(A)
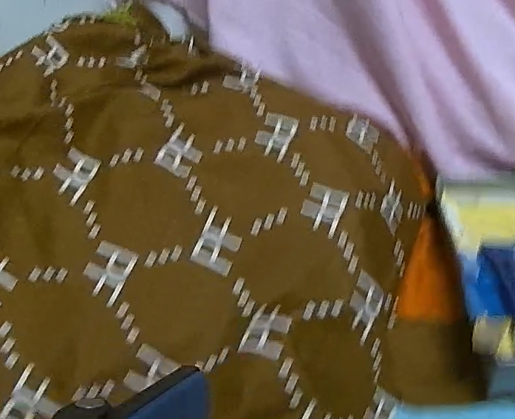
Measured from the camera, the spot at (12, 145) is 0.331 m away.
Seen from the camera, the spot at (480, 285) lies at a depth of 0.397 m.
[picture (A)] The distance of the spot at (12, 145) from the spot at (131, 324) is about 0.138 m.
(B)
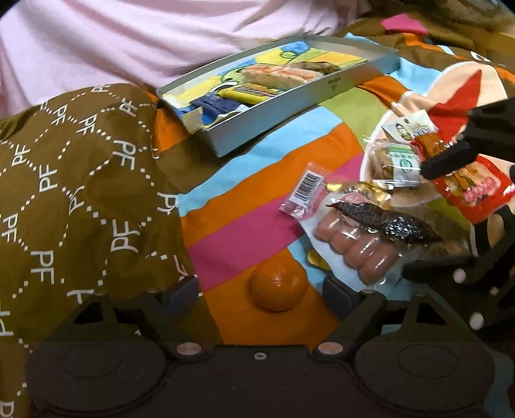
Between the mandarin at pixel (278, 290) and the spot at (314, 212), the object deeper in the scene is the spot at (314, 212).
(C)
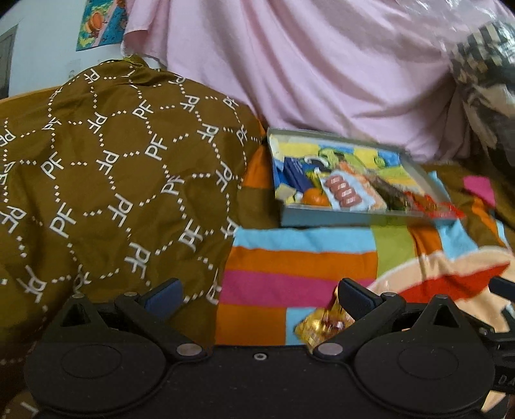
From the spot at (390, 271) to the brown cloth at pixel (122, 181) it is 0.370 m.
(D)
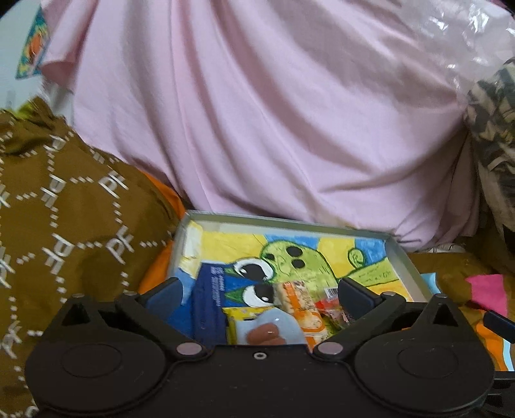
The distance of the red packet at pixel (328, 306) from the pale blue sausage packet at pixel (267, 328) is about 0.083 m.
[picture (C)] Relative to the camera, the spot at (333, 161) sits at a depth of 0.464 m.
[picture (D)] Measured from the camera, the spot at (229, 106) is 0.321 m away.
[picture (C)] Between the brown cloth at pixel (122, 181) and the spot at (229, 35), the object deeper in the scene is the spot at (229, 35).
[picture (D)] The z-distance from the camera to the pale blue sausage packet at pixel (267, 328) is 0.208 m.
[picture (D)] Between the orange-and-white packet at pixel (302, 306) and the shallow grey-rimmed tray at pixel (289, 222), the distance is 0.149 m.
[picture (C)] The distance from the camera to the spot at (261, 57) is 0.436 m.
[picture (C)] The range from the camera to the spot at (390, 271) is 0.297 m.
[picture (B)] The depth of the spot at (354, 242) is 0.161 m.
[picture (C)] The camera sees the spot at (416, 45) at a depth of 0.393 m.
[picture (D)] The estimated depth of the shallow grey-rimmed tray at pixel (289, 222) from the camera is 0.359 m.
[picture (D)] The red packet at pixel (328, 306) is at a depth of 0.252 m.
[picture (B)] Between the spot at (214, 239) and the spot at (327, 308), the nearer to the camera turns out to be the spot at (327, 308).
